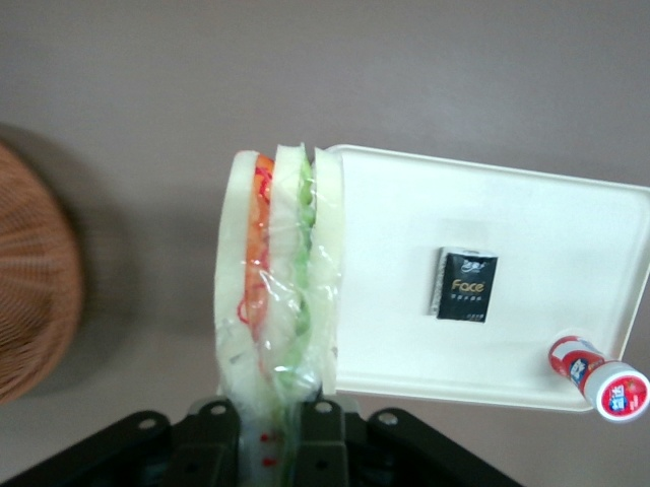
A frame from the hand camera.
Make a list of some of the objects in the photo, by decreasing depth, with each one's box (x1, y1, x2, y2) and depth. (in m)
white tray: [328, 145, 650, 411]; 0.421 m
brown wicker basket: [0, 143, 82, 404]; 0.401 m
small black box: [431, 248, 498, 323]; 0.391 m
red and white bottle: [548, 336, 650, 422]; 0.367 m

